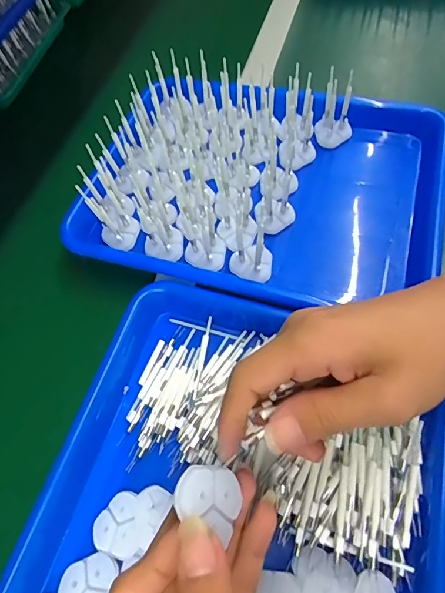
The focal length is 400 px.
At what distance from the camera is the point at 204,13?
1.010m

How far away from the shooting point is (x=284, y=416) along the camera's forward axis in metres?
0.200

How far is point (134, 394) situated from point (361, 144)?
1.092ft

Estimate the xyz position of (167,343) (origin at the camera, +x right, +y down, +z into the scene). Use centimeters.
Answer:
(-4.6, 3.8, 34.2)

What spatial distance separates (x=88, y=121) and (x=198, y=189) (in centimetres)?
26.4

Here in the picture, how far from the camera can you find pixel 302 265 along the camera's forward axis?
36.3 centimetres

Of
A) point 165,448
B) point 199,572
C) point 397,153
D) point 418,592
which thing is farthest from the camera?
point 397,153

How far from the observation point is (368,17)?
1.829 ft

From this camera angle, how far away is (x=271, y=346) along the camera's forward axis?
20.0cm

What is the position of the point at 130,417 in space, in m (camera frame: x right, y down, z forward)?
(-0.070, 0.091, 0.318)

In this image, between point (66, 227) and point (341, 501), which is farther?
point (66, 227)

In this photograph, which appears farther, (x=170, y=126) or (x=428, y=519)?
(x=170, y=126)

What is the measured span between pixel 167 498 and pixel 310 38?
67.6cm

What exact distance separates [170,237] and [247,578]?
0.846ft

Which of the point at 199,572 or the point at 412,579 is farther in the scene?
the point at 412,579

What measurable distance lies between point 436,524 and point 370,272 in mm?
182

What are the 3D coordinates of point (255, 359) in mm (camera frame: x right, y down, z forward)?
(16, 30, 202)

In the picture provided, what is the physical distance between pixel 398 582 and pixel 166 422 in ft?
0.554

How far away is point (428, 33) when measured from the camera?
52.2 centimetres

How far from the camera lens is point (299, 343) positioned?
7.56 inches

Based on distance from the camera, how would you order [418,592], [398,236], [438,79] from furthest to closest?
[438,79]
[398,236]
[418,592]

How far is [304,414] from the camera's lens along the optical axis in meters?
0.199

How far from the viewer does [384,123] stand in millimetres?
410
